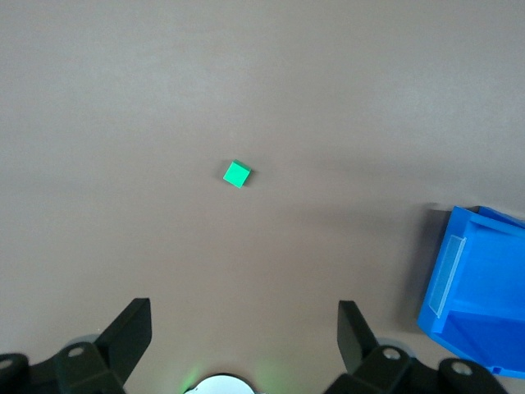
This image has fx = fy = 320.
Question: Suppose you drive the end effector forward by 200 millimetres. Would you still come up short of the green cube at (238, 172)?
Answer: Yes.

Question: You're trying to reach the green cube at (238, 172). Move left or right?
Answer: Left.

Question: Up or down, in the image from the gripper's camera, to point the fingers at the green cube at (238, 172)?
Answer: Up.

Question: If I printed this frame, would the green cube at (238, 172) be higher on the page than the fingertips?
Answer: Yes.

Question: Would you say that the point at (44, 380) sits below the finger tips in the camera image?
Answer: Yes.

